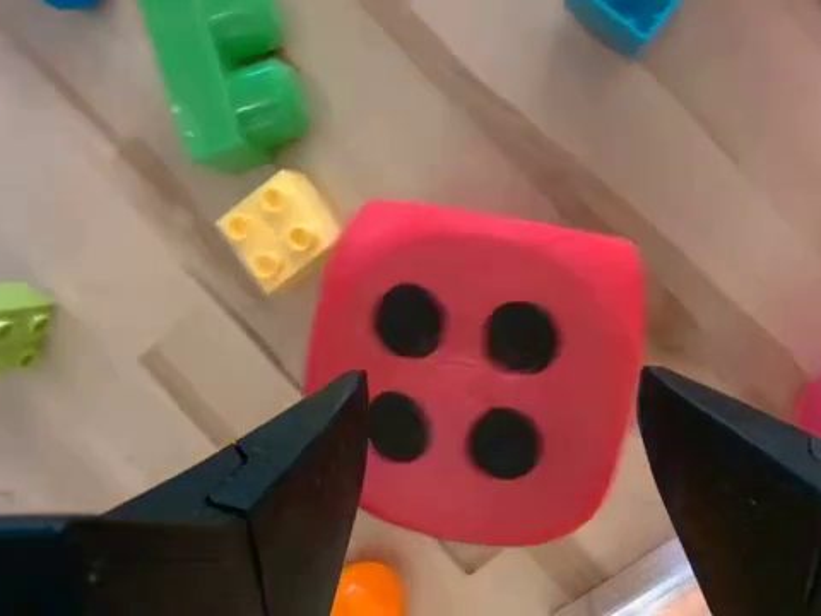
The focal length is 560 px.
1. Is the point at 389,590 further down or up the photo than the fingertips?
down
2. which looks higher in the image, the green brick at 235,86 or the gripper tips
the green brick at 235,86
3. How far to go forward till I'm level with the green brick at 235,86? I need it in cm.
10.3 cm
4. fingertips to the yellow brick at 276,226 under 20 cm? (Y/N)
Y
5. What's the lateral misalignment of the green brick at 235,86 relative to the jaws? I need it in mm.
87 mm to the left
